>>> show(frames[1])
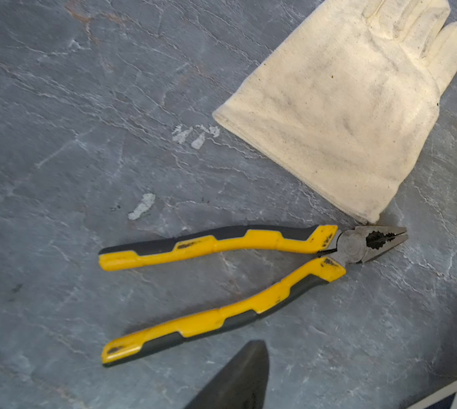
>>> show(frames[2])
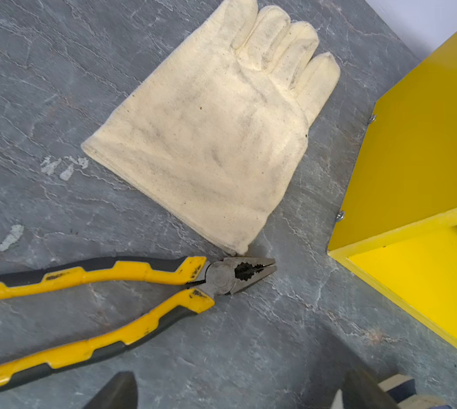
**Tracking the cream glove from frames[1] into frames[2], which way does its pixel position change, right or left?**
left

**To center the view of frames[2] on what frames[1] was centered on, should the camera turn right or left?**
left

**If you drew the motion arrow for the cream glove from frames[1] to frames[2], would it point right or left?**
left

